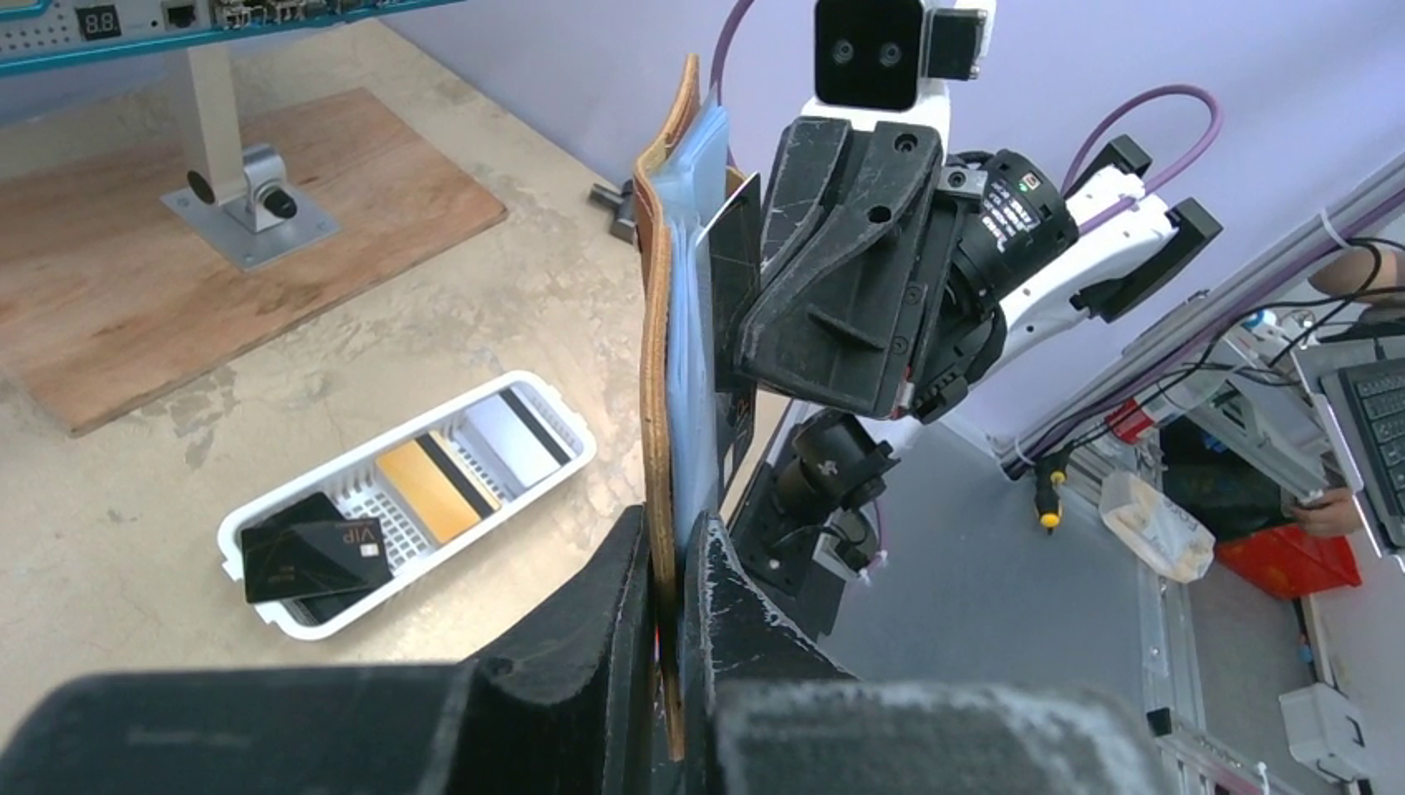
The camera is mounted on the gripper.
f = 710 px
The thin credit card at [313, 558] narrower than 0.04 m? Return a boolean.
false
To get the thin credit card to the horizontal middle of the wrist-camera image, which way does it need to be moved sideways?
right
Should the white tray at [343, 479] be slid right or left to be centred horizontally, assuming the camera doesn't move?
right
